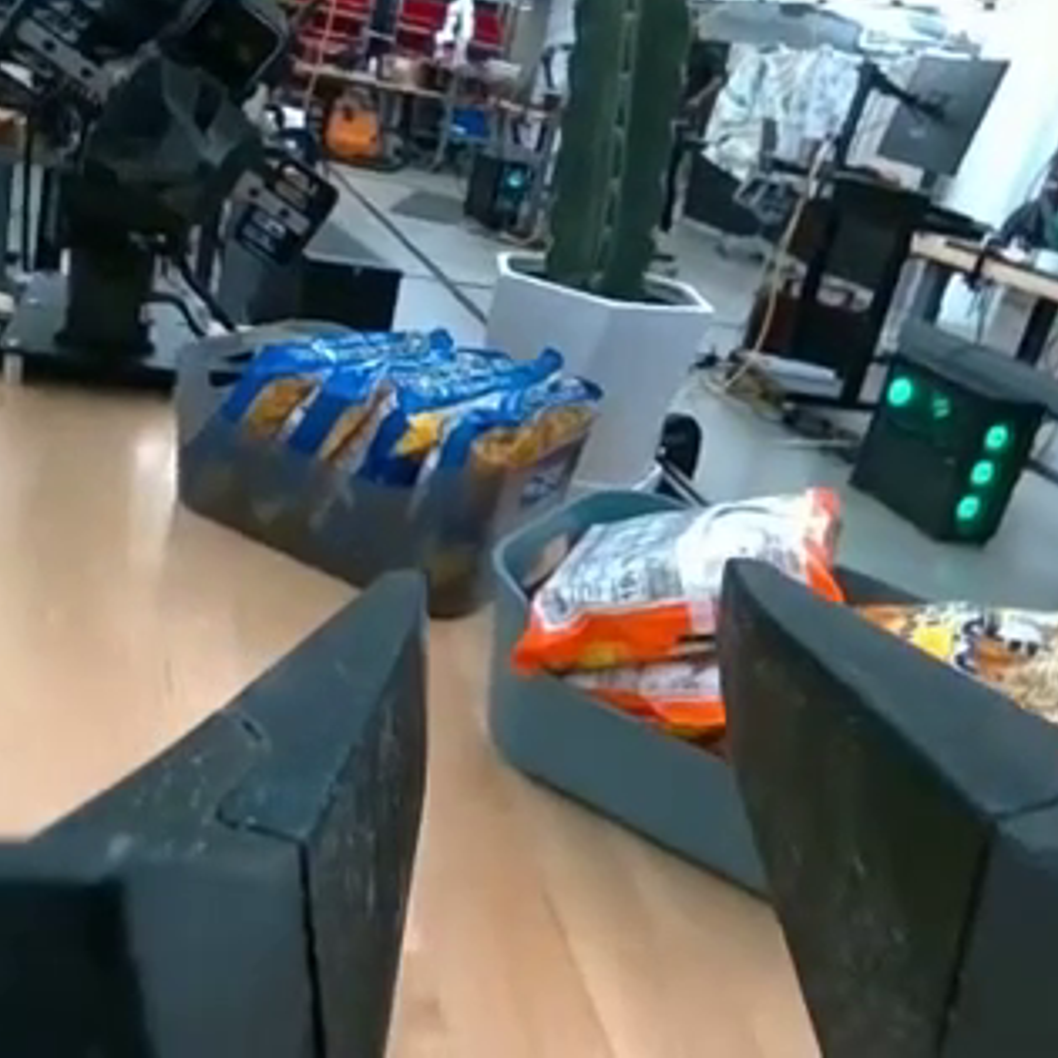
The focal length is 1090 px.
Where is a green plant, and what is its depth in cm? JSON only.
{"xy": [633, 5], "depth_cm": 60.6}
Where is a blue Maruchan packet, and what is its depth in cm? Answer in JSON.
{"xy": [290, 367], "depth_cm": 52.6}
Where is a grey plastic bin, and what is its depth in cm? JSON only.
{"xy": [646, 777], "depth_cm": 38.5}
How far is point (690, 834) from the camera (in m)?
0.385
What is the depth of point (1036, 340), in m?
3.537
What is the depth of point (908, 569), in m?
2.909
